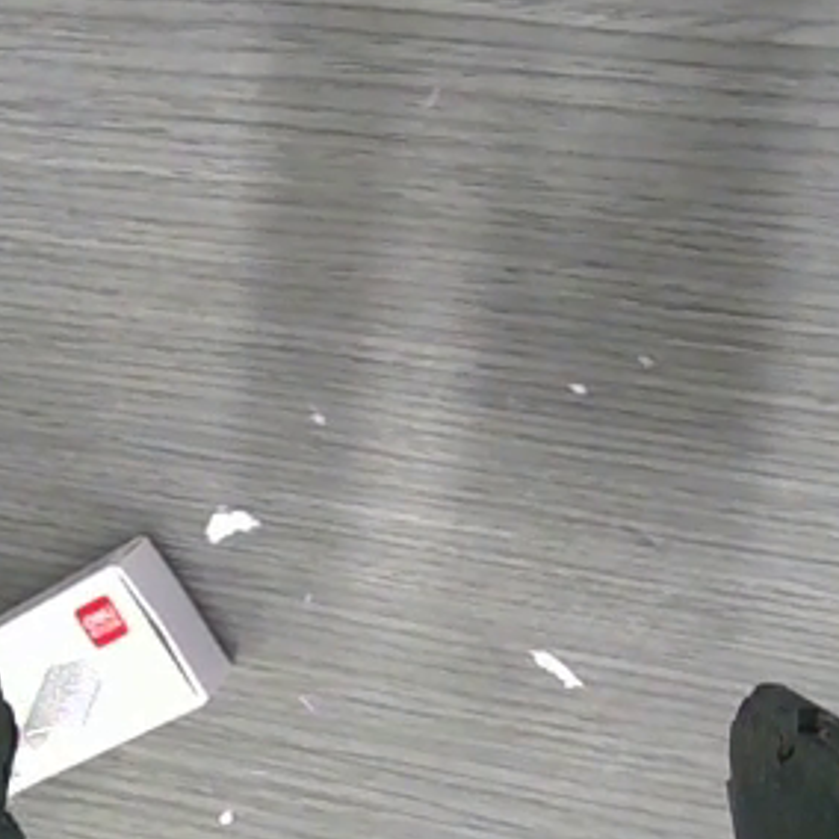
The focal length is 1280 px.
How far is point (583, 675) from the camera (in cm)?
22.7
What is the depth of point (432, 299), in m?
0.210
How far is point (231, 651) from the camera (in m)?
0.243
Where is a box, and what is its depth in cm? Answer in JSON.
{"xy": [90, 651], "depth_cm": 23.1}
